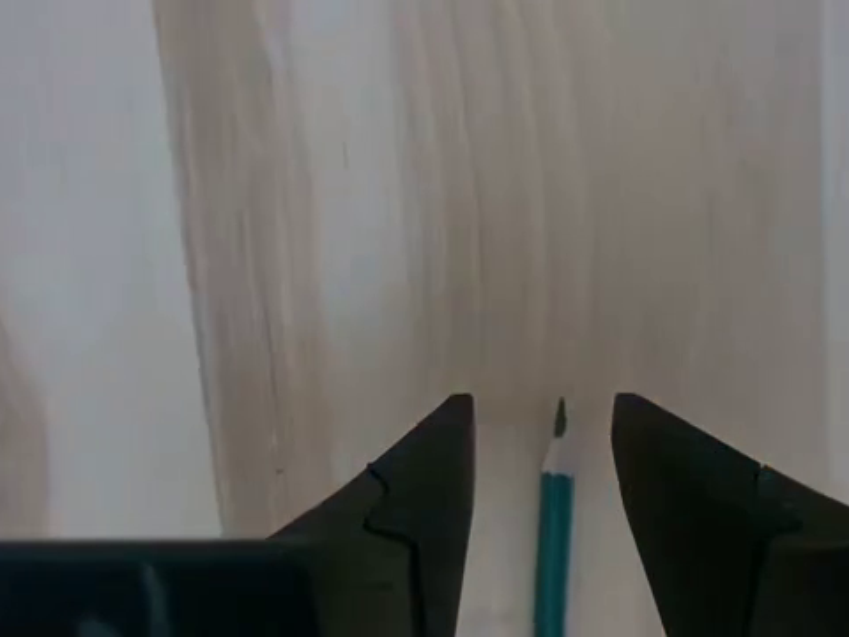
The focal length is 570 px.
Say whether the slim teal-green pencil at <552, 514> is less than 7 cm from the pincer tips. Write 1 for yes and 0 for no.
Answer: 1
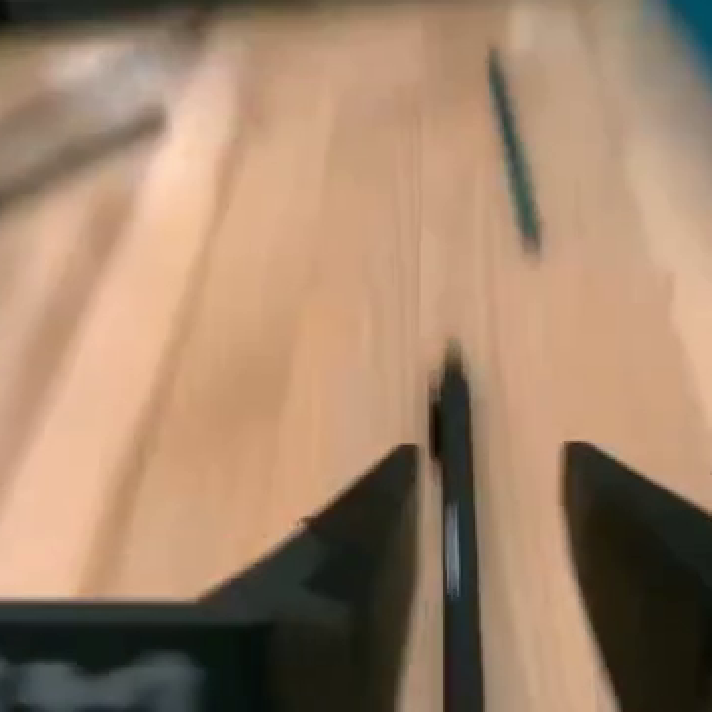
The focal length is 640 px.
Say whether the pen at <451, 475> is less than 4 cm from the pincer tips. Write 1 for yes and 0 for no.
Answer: 0
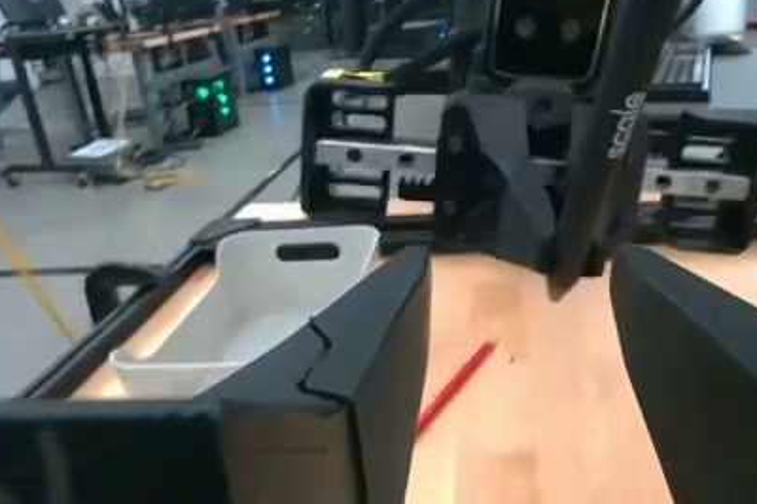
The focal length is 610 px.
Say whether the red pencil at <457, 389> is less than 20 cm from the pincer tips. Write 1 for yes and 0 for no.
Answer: 0
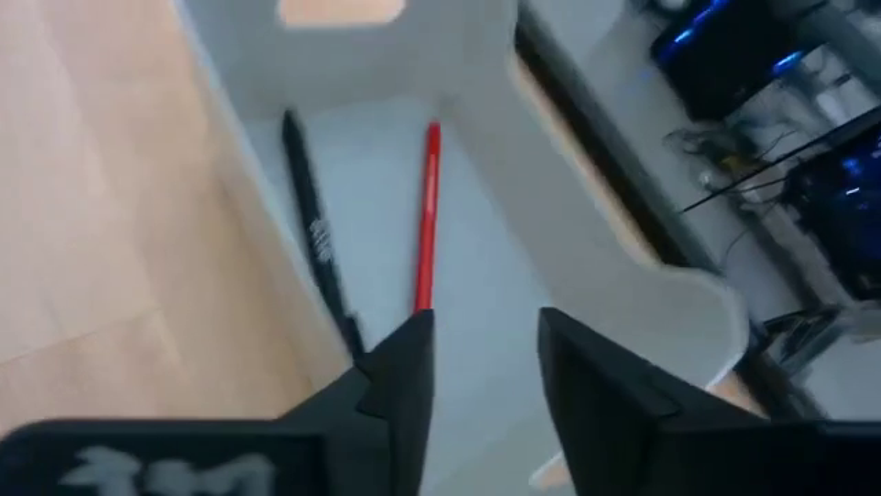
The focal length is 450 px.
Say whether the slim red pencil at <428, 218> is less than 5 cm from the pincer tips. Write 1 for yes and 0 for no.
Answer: 0
